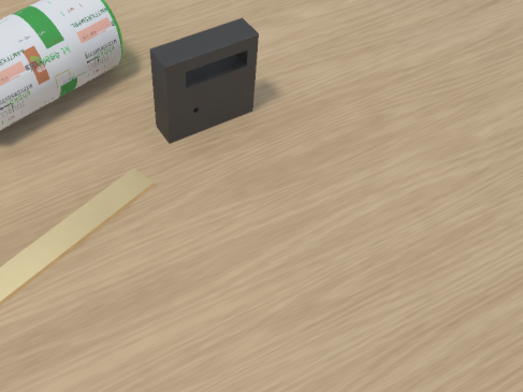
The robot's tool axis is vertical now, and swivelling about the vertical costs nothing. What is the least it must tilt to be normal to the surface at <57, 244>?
about 0 deg

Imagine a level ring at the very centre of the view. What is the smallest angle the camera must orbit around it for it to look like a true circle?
about 41 deg

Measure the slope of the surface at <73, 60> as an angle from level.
about 76 deg

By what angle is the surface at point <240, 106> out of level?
about 90 deg

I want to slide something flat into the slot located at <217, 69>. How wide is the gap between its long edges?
about 13 mm

